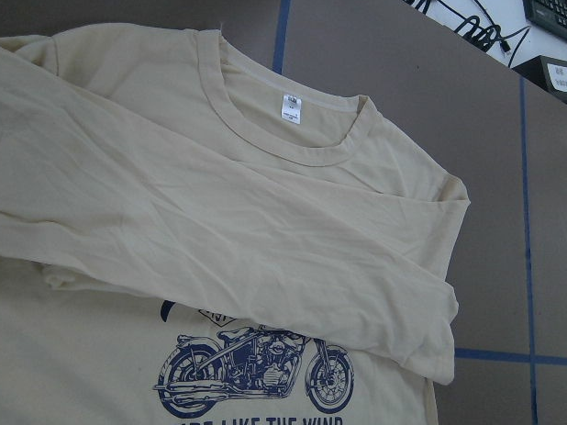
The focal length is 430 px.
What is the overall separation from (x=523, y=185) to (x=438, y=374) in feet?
1.037

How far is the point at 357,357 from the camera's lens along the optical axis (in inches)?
15.34

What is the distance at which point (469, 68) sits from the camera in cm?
56.7

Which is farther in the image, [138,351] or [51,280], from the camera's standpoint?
[138,351]

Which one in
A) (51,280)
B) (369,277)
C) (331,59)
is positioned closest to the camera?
(51,280)

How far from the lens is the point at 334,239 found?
0.394m

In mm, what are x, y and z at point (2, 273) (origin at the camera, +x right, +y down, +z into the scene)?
(-172, 37, 258)

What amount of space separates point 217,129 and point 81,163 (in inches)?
4.34

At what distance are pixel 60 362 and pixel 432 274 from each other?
339 millimetres

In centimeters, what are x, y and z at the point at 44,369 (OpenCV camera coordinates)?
(-14.7, 9.7, 26.1)

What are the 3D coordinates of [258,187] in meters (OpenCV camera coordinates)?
(-0.021, -0.021, 0.363)

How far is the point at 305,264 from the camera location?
373mm

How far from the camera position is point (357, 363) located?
0.388 meters

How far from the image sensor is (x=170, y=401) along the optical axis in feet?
0.976

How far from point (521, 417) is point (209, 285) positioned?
42.4 centimetres

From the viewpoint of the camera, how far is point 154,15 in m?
0.343

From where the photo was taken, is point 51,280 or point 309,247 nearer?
point 51,280

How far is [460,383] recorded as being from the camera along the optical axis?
0.455 meters

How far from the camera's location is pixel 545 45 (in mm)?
917

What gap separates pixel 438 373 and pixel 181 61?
1.215 feet

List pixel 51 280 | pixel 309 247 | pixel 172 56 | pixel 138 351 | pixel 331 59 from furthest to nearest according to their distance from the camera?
pixel 331 59
pixel 309 247
pixel 172 56
pixel 138 351
pixel 51 280

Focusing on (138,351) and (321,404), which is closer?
(138,351)

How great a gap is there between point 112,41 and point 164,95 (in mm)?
52
